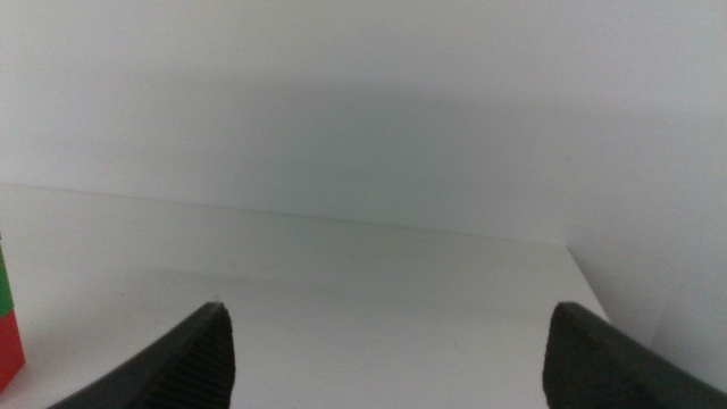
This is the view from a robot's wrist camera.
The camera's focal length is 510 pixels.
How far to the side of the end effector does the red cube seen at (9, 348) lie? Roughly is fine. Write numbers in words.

Left ten inches.

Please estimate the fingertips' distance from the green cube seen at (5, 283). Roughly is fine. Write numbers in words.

Thirteen inches.

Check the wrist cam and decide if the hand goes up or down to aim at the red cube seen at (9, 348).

Down.

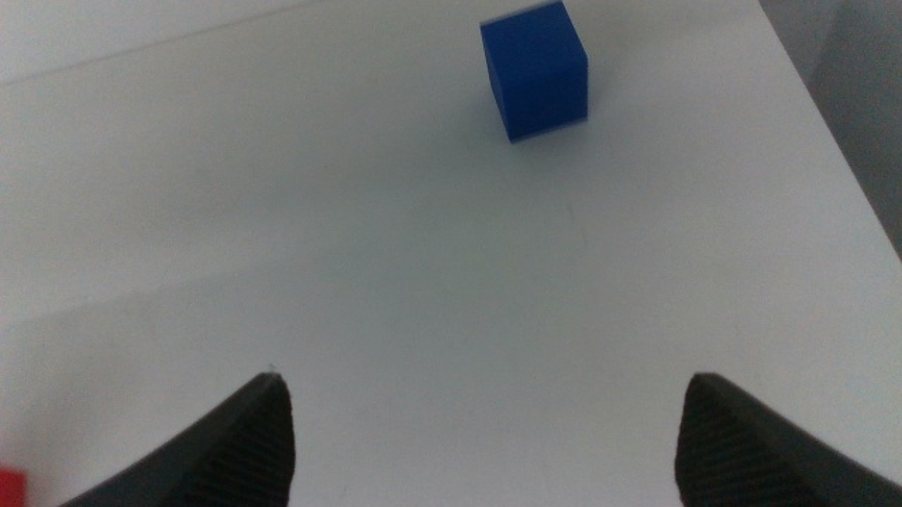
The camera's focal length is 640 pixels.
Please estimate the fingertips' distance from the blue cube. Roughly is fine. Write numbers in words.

Eleven inches.

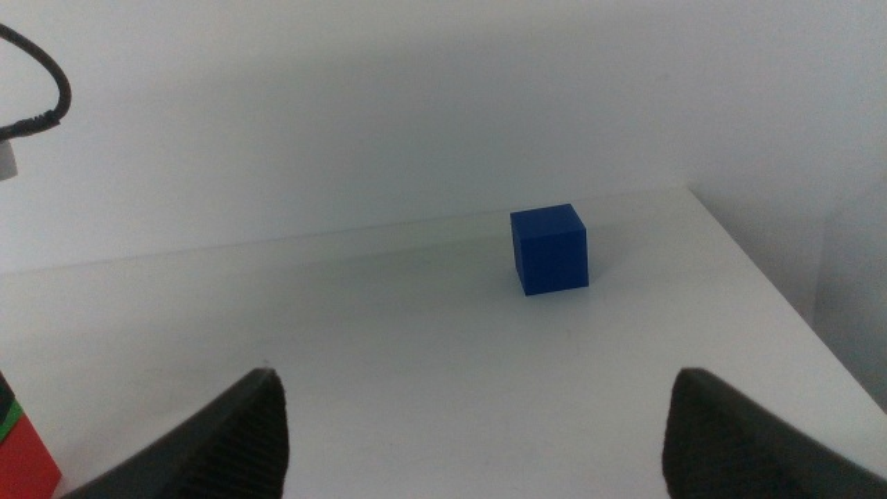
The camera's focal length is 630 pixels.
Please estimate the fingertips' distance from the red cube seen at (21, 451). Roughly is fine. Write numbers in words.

Thirteen inches.

